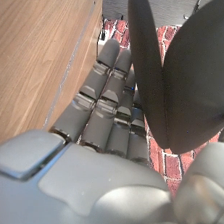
In camera coordinates, the surface at (x=23, y=9) has a depth of 22.9 cm.
The camera sees the case at (x=198, y=67) at a depth of 7.6 cm.
The distance from the case at (x=198, y=67) to the surface at (x=154, y=159) is 58.5 cm.
The surface at (x=154, y=159) has a depth from the camera of 61.4 cm.
The surface at (x=13, y=57) has a depth from the camera of 22.1 cm.
The surface at (x=67, y=47) is at a depth of 42.5 cm.
The z-distance from the camera to the surface at (x=201, y=56) is 7.3 cm.
From the surface at (x=13, y=57) to the surface at (x=23, y=9) it is 6.2 cm.
